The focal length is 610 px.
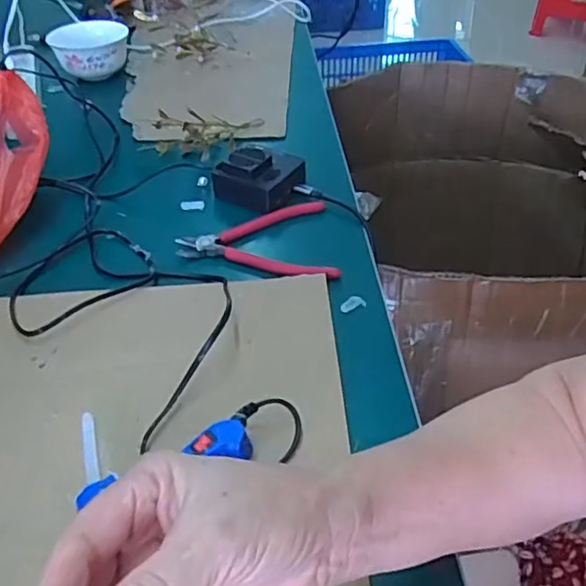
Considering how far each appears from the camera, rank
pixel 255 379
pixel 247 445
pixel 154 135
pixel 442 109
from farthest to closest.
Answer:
pixel 442 109
pixel 154 135
pixel 255 379
pixel 247 445

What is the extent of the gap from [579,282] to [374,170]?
61.0 centimetres

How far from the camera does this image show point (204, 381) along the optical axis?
1.525 ft

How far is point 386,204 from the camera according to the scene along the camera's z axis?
3.882ft

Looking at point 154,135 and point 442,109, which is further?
point 442,109

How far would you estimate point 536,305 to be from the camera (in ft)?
1.906

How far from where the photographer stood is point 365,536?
281 mm

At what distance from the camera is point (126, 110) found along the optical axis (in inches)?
32.44

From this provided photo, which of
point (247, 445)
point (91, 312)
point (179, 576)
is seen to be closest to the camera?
point (179, 576)

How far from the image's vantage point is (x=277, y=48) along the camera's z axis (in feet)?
3.114

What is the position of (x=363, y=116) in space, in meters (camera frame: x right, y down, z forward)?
(0.120, -0.301, 1.012)

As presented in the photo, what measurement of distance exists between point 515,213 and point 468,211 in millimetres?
89

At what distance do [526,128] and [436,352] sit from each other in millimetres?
584

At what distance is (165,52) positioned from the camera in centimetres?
94.0

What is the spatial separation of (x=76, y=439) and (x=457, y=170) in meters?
0.875

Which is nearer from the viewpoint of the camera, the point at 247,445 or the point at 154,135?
the point at 247,445

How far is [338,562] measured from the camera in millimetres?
276

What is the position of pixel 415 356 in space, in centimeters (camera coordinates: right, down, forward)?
(12.1, 6.1, 60.9)

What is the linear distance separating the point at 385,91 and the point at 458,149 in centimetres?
19.2

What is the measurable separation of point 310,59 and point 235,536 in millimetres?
1036

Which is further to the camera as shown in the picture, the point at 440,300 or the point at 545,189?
the point at 545,189

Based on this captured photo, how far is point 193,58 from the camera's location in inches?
37.03

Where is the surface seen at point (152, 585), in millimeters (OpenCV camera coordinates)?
(-48, 99, 225)
